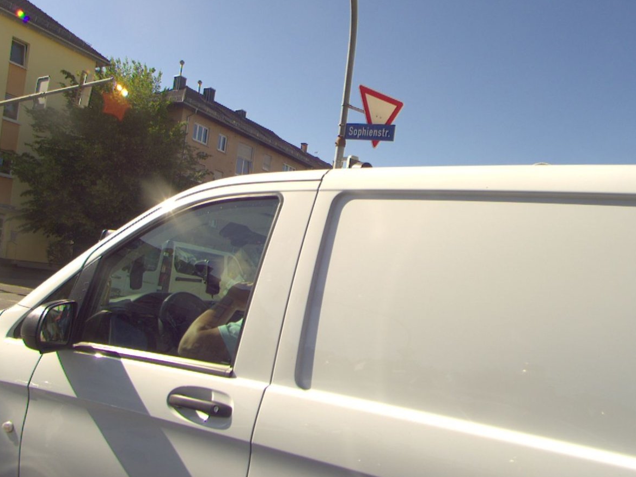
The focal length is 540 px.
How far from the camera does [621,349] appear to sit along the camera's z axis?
1333 millimetres

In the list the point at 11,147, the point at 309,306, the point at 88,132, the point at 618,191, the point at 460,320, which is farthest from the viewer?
the point at 11,147

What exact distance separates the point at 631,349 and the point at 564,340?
15 cm

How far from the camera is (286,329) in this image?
129 inches

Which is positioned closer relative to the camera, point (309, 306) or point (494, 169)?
point (494, 169)

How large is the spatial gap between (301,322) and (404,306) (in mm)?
1808

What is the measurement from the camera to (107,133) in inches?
937

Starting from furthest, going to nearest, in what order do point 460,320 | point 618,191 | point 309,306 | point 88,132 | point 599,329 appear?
point 88,132, point 309,306, point 460,320, point 599,329, point 618,191

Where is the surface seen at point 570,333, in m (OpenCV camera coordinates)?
(0.66, 0.24, 1.42)

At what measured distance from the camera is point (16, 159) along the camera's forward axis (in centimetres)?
2335

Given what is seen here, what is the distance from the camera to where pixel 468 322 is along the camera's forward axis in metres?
1.52

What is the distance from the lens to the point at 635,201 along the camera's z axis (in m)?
1.07

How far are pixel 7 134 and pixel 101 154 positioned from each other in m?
7.89

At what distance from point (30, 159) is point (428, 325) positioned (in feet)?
99.0

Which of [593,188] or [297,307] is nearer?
[593,188]

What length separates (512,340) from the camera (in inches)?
58.3

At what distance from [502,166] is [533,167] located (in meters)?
0.06

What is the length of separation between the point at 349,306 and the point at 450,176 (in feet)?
1.88

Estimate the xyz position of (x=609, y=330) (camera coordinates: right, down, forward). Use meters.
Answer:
(0.73, 0.23, 1.37)

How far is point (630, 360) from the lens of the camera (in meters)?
1.32

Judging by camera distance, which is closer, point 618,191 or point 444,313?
point 618,191

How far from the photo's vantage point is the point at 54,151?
80.7ft

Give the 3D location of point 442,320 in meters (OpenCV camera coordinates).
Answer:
(0.36, 0.23, 1.56)
